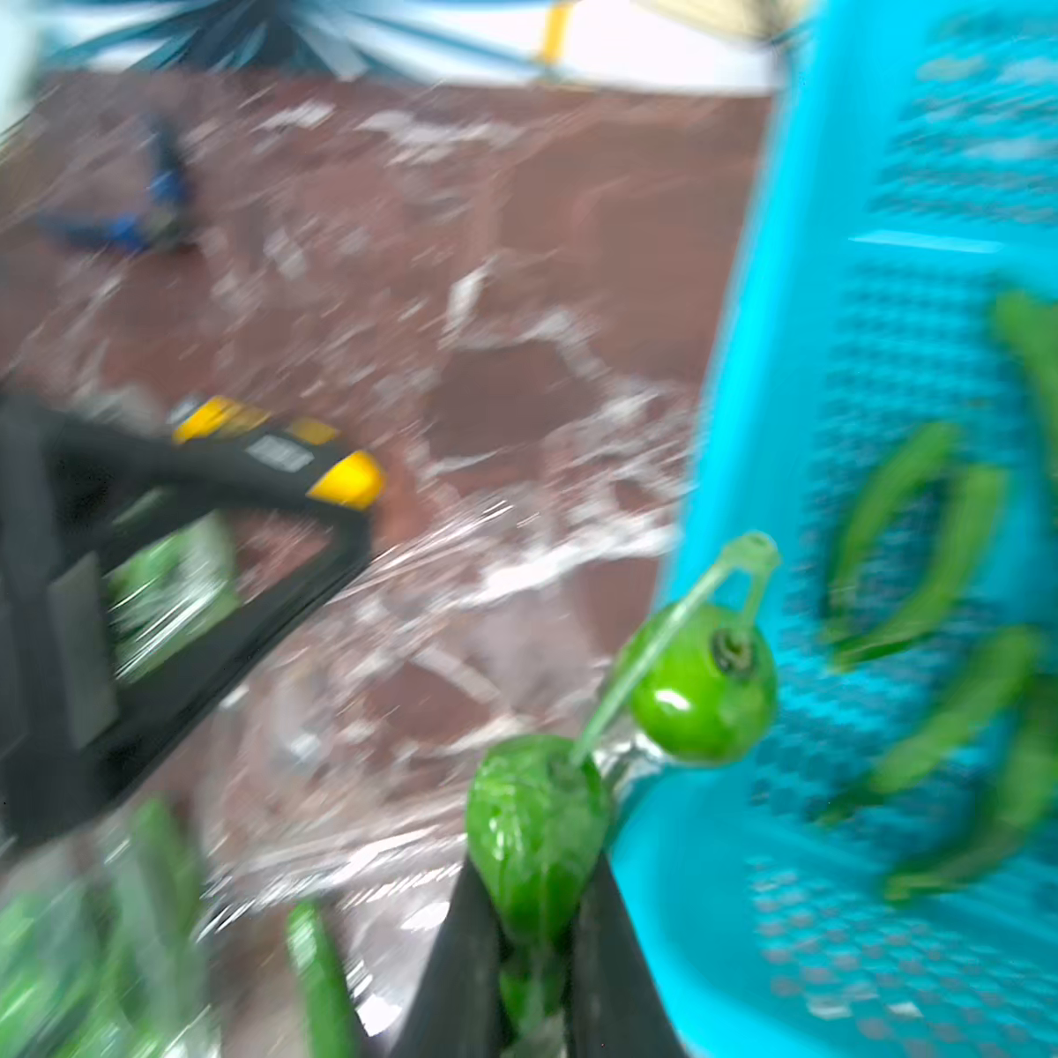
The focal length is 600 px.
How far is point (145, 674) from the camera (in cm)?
11.6
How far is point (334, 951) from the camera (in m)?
0.259
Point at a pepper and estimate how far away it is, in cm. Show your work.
Position in the image: (982, 482)
Edges: (875, 658), (1003, 469)
Apparent size = √((1003 - 875)² + (658 - 469)²) = 228 px
Physical size ≈ 9.2 cm
Distance = focal length · physical size / apparent size = 600 · 9.2 / 228 = 24.2 cm
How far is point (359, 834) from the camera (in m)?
0.273
